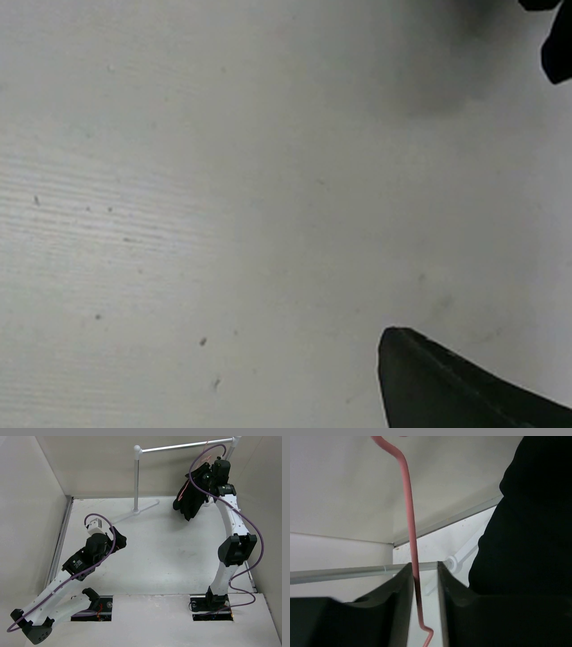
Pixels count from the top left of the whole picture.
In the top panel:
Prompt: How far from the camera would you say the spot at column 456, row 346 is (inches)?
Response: 21.9 in

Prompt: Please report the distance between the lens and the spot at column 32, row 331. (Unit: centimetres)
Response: 36.0 cm

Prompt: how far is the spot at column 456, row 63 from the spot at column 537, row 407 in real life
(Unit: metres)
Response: 0.542 m

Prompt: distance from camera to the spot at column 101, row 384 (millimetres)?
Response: 378 mm

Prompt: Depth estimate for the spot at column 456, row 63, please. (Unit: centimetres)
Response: 61.1 cm

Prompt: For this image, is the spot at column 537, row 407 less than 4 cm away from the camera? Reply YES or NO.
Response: NO

